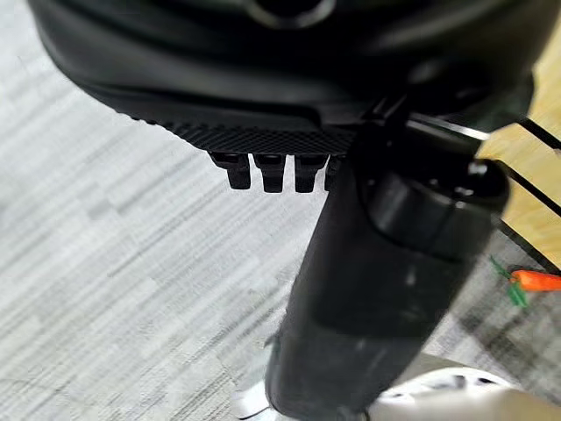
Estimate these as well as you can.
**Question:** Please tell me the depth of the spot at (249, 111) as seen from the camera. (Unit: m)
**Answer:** 0.054 m

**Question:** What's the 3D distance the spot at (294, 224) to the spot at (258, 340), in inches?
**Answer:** 10.7 in

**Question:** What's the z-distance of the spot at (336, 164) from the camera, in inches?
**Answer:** 5.2 in

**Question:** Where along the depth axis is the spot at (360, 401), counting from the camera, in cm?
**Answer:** 7.9 cm

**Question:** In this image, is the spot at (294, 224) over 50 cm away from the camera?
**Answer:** Yes

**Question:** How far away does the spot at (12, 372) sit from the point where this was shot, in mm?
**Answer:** 610 mm

